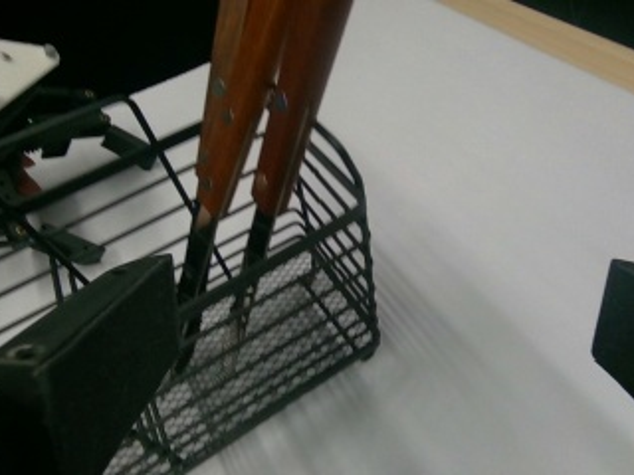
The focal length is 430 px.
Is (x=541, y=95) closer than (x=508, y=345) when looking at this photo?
No

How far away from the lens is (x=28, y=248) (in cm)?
32.9

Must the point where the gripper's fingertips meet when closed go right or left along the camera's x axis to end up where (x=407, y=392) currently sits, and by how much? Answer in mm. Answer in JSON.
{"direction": "right", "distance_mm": 32}

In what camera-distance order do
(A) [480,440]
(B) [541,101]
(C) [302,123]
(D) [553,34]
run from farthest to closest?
(D) [553,34] > (B) [541,101] > (A) [480,440] > (C) [302,123]

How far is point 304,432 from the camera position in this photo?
218 millimetres

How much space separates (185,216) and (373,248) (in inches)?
5.71

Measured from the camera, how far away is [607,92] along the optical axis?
0.341m

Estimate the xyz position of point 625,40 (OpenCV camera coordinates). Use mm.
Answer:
(969, -621, 1287)

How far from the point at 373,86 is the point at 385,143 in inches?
3.23

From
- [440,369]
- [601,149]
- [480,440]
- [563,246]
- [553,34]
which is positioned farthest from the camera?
[553,34]

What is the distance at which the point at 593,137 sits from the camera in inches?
12.24

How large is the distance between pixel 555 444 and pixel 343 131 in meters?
0.265

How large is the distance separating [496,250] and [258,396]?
16.6 cm

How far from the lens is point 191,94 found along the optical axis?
1.424ft

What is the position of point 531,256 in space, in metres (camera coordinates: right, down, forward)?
(0.133, 0.012, 0.258)

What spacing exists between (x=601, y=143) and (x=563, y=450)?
0.225 metres

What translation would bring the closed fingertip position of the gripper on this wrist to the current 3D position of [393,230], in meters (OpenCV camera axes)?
(0.036, -0.011, 0.177)

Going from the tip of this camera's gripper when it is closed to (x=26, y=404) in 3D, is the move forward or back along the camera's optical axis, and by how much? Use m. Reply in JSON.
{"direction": "back", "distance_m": 0.058}

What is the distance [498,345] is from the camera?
0.747ft

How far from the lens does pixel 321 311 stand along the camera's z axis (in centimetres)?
25.5

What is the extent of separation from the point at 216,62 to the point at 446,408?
0.190 meters

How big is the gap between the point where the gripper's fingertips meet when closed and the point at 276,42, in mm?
79

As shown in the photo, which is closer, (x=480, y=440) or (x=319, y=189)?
(x=480, y=440)

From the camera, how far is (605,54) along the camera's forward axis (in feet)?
1.319

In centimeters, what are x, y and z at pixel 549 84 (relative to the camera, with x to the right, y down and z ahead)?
(20.2, -13.3, 36.0)

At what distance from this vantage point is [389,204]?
0.304 m
